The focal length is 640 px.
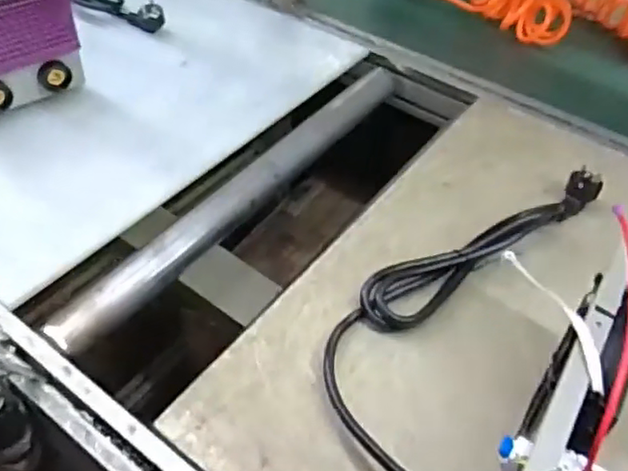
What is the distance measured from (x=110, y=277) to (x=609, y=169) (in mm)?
606

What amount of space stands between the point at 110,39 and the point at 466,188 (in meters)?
0.561

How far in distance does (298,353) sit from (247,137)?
299mm

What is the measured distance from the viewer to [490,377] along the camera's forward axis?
57.2 centimetres

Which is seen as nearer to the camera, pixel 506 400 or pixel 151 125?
pixel 506 400

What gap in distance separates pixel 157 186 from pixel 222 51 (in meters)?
0.301

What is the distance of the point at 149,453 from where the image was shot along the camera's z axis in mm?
511

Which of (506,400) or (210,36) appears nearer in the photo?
(506,400)

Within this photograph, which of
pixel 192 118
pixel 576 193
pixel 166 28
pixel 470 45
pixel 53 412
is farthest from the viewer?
pixel 470 45

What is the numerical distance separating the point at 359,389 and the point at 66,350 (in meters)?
0.268

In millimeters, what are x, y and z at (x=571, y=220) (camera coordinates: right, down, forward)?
(283, -18, 702)

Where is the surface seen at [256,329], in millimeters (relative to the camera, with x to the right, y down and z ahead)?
(-52, 84, 592)

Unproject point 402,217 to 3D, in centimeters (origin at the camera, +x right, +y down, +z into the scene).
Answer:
(9.6, -2.0, 70.0)

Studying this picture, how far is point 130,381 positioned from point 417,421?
786 millimetres

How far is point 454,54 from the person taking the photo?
42.53 inches

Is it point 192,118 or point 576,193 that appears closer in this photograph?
point 576,193

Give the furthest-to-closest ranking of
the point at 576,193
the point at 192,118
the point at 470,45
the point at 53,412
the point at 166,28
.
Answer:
1. the point at 470,45
2. the point at 166,28
3. the point at 192,118
4. the point at 576,193
5. the point at 53,412

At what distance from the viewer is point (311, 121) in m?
0.833

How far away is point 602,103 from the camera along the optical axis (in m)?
0.940

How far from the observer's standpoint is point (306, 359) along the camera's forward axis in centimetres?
56.5

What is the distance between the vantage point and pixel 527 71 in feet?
3.341

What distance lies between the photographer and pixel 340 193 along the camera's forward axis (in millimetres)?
1376

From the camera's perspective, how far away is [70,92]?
82.2cm
